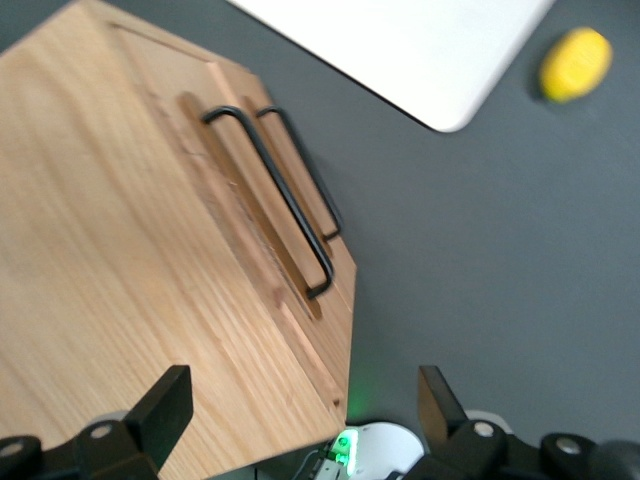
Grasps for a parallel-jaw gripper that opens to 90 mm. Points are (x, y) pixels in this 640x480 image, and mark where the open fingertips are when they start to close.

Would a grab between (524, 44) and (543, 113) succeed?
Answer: No

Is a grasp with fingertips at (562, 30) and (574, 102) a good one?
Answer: Yes

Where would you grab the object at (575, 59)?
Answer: [[547, 44], [591, 91]]

